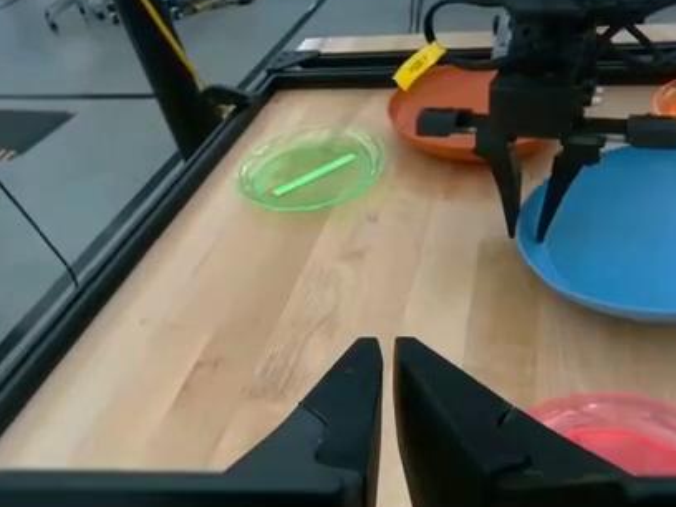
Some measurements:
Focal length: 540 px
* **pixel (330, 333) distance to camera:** 40 cm
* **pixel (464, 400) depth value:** 8 cm
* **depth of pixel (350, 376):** 8 cm
